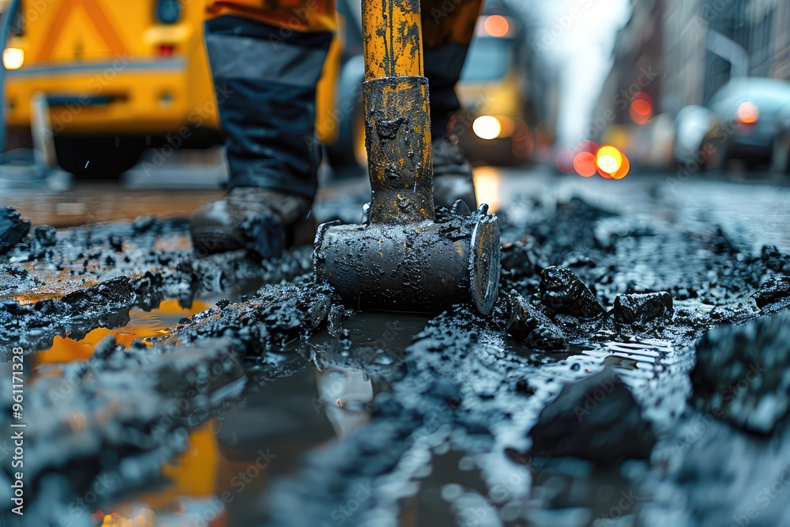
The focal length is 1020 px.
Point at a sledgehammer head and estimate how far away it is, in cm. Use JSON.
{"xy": [412, 262], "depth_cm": 112.5}
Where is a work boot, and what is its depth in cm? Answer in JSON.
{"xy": [248, 221], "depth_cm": 135.6}
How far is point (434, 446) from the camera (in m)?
0.964
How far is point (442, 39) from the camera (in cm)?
146.6
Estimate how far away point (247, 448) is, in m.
0.962
